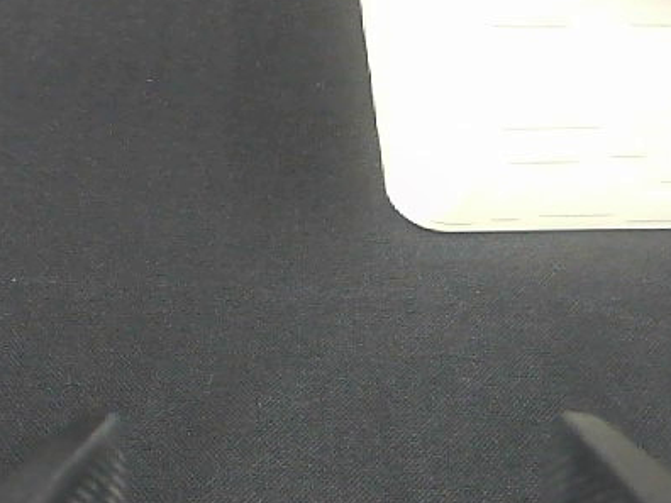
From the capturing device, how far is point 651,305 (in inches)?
16.90

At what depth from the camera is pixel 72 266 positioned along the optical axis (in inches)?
17.02

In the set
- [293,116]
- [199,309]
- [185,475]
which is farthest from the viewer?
[293,116]

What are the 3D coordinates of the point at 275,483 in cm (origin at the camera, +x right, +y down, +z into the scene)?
(-2.6, 9.9, 36.2)

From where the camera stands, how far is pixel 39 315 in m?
0.412

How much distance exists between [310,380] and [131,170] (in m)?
0.171

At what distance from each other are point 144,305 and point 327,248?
0.323ft

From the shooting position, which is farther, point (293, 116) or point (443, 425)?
point (293, 116)

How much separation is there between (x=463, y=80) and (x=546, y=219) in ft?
0.378

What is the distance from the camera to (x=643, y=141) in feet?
1.299

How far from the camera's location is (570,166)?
409 mm

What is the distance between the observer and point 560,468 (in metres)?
0.113

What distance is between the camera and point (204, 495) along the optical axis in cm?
35.7

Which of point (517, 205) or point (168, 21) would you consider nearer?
point (517, 205)

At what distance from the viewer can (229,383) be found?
0.392 m

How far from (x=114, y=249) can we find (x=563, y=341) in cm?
23.2

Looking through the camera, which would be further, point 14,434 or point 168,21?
point 168,21

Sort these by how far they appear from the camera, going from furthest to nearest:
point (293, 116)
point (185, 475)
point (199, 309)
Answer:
point (293, 116) → point (199, 309) → point (185, 475)

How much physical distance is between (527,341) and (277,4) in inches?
12.08

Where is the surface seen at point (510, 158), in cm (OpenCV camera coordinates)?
(8.3, -4.4, 40.2)

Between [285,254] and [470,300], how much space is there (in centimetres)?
9.8

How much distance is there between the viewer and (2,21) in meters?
0.562

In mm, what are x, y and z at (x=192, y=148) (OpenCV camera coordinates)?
(-83, -60, 492)
